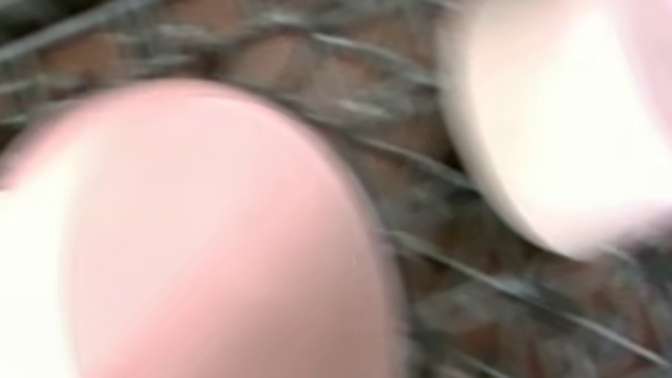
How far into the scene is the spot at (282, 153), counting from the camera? 10.4 inches
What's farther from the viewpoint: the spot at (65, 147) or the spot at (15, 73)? the spot at (15, 73)
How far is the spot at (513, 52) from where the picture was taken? 9.4 inches
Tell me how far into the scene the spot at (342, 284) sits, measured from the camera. 10.6 inches
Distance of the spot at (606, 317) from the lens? 13.4 inches
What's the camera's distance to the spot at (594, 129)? 9.1 inches
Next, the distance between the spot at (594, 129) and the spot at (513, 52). 1.4 inches
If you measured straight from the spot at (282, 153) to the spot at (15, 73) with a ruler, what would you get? 6.5 inches
